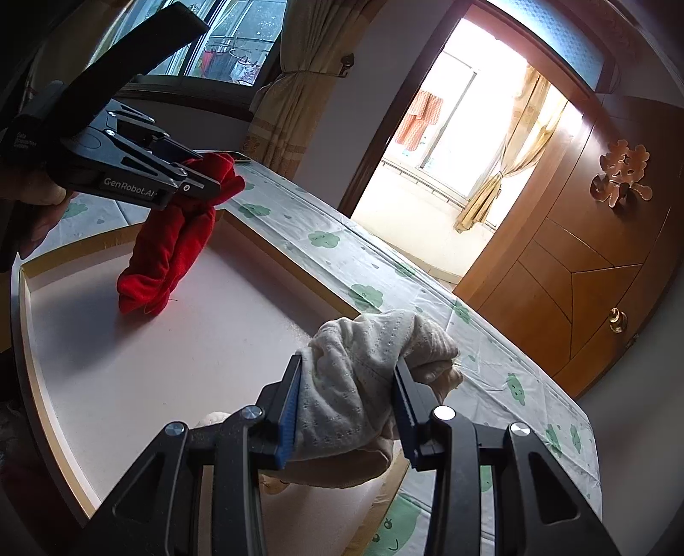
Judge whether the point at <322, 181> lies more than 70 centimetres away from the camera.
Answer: yes
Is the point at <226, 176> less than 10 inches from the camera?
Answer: yes
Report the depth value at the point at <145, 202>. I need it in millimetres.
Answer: 102
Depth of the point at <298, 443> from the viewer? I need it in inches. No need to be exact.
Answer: 3
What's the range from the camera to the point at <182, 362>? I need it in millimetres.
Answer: 150
